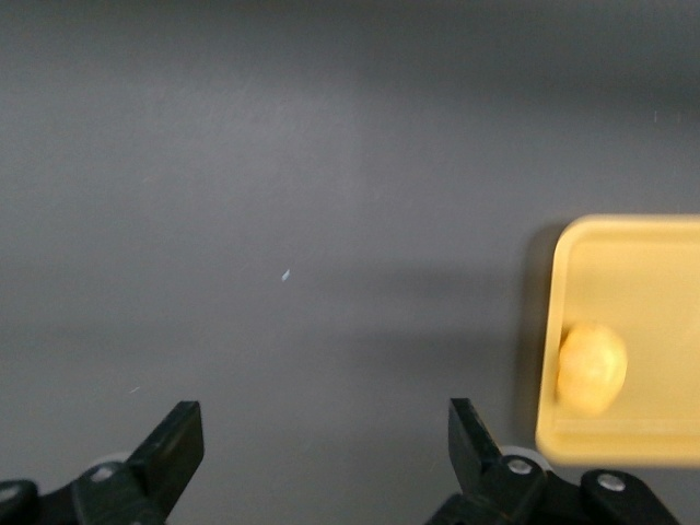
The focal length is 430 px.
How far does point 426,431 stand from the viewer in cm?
48.5

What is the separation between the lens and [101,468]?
0.347 ft

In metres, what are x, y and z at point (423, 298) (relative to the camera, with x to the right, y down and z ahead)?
(0.075, 0.033, 0.455)

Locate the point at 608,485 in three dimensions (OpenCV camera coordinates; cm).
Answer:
(5.8, 5.0, 9.6)

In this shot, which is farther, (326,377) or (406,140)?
(326,377)

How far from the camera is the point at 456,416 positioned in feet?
0.456

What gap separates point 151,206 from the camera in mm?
437

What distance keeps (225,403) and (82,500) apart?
40.6 centimetres

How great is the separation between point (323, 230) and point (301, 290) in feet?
0.226

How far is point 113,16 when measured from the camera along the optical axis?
0.404 m

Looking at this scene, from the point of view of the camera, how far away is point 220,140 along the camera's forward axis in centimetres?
42.5

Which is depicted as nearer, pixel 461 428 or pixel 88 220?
pixel 461 428

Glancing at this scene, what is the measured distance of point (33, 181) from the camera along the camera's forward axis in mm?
433

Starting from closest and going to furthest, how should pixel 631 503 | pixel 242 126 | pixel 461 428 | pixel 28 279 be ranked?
1. pixel 631 503
2. pixel 461 428
3. pixel 242 126
4. pixel 28 279

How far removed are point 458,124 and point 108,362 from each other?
1.496 feet

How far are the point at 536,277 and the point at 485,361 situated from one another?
0.107m

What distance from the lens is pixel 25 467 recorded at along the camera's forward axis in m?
0.495

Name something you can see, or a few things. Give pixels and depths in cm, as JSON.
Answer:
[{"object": "tray", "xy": [645, 317], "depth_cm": 45.3}]
